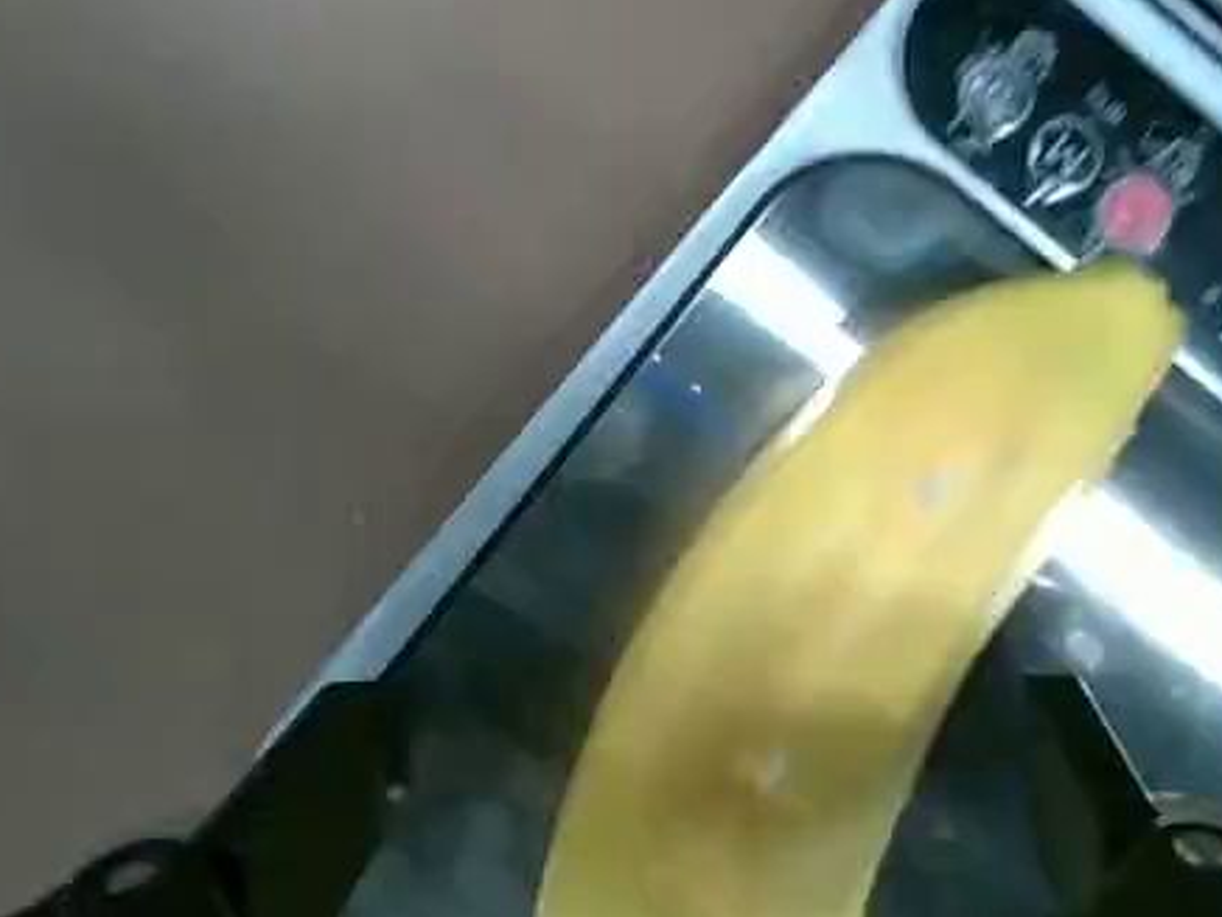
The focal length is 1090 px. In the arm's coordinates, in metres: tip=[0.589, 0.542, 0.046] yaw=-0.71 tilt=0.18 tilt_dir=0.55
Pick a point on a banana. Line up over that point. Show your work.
Banana: pixel (788, 671)
Spot straight below the gripper: (712, 685)
Error right in the image ≈ 0.010 m
Error up in the image ≈ 0.006 m
Image right, in the arm's axes = (cos(yaw), sin(yaw)) = (cos(-0.71), sin(-0.71)) = (0.758, -0.652)
Image up, in the arm's axes = (-sin(yaw), cos(yaw)) = (0.652, 0.758)
Move = error right × image right + error up × image up = 0.010 × (0.758, -0.652) + 0.006 × (0.652, 0.758) = (0.011, -0.002) m
Goal = tip + move = (0.589, 0.542) + (0.011, -0.002) = (0.600, 0.540) m
Length of the move = √(0.011² + (-0.002)²) = 0.011 m
Lined up already (within 0.02 m)? 0.011 < 0.02, so yes
